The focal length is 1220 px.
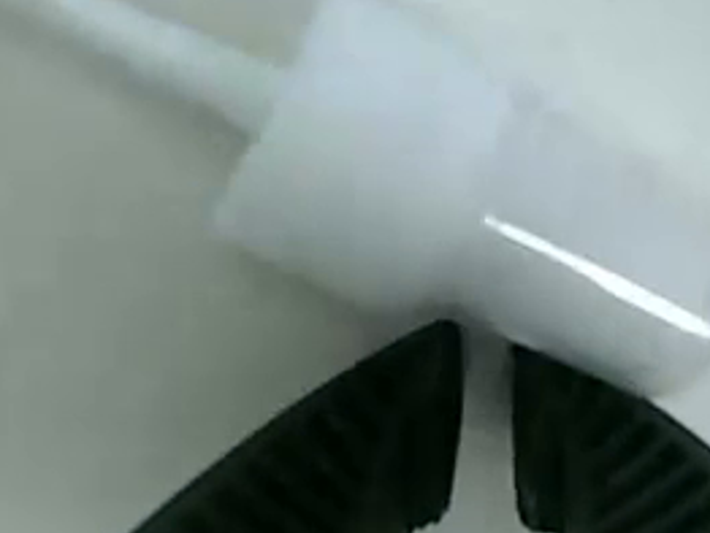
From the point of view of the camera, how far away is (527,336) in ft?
0.45

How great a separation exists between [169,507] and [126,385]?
0.154 ft

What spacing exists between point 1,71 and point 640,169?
72mm

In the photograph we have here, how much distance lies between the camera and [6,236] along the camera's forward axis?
0.15 m

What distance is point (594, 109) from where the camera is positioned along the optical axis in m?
0.14

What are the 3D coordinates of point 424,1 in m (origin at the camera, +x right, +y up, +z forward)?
(0.008, 0.030, 0.137)

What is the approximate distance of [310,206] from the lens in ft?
0.43

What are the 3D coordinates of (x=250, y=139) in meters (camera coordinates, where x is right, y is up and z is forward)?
(-0.011, 0.014, 0.139)

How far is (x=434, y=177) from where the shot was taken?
130 millimetres

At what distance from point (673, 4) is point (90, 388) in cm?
8.2

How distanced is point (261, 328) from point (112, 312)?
17 mm

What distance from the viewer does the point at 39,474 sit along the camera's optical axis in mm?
158

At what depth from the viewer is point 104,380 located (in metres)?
0.15

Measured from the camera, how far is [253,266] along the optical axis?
145mm

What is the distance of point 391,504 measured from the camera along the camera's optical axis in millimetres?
119

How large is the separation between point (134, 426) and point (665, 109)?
7.4 centimetres

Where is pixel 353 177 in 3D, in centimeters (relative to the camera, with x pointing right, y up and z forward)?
(0.0, 0.9, 13.0)
